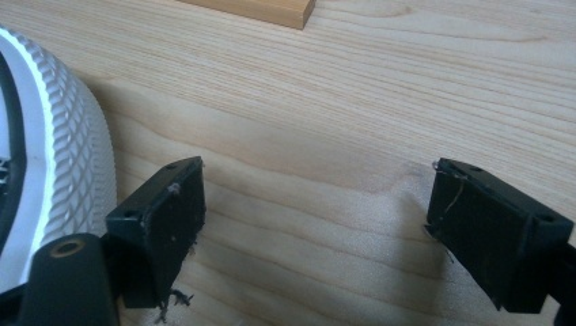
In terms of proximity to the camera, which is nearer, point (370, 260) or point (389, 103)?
point (370, 260)

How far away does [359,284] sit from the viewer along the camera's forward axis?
0.09m

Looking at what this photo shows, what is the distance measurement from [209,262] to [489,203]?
81 millimetres

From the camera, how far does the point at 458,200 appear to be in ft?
0.26

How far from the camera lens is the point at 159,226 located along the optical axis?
0.208 ft

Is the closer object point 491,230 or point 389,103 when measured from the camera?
point 491,230

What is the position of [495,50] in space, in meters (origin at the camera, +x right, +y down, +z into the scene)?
(0.100, -0.054, 0.141)

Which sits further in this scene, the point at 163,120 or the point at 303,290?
the point at 163,120

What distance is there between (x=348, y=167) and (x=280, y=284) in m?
0.05

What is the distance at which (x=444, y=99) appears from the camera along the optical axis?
127mm

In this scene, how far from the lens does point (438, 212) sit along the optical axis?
8.7cm

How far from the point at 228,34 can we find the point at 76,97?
7.9cm

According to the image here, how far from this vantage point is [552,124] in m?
0.12

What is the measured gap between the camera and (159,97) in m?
0.13

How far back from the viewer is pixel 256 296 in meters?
0.09

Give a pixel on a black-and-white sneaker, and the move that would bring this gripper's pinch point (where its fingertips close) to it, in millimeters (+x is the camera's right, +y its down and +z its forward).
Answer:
(48, 156), offset (-70, -8, -37)

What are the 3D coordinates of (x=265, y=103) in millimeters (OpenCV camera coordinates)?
(-9, -25, 126)

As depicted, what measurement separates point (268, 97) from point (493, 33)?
0.12m
